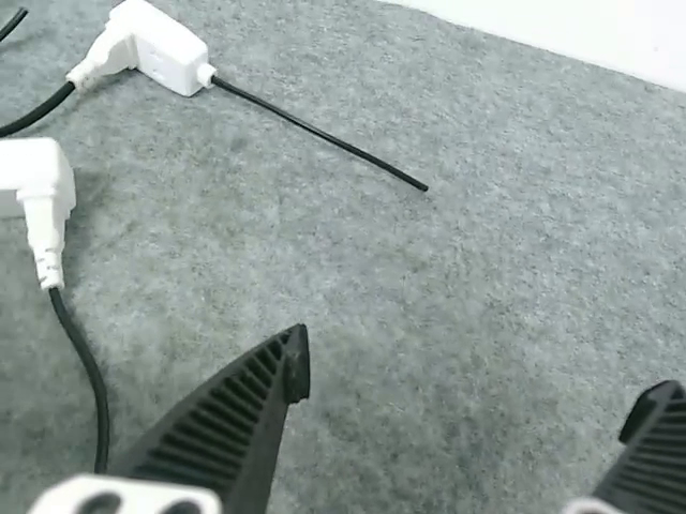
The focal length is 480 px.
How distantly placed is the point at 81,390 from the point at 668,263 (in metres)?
0.293

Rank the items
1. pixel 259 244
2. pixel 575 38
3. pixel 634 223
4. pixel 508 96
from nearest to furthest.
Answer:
pixel 259 244 < pixel 634 223 < pixel 508 96 < pixel 575 38

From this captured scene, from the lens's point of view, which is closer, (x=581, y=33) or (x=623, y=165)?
(x=623, y=165)

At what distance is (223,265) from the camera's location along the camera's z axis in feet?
0.692

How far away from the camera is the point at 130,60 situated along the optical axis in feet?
0.824

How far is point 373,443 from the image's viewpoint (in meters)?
0.184

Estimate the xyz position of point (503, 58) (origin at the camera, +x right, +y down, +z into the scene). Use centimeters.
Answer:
(10.9, -14.5, 35.0)

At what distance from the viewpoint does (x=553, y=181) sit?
288 millimetres

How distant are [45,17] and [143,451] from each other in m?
0.291

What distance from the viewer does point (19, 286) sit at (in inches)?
7.38

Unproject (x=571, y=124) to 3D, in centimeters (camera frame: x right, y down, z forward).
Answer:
(14.6, -8.9, 32.2)

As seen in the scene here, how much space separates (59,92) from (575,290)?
27.1 centimetres

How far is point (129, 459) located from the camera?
80 mm

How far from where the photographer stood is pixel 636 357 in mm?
232

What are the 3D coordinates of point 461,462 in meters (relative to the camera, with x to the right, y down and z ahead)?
(0.042, 0.079, 0.188)

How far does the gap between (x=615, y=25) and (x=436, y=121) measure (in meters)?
0.185

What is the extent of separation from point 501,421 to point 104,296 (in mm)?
168

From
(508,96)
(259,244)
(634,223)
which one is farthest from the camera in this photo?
(508,96)

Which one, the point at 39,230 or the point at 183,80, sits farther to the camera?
the point at 183,80

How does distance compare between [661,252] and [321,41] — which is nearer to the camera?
[661,252]

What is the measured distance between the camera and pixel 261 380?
109 mm

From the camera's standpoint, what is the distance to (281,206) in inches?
9.23

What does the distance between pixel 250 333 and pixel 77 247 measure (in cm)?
8.0
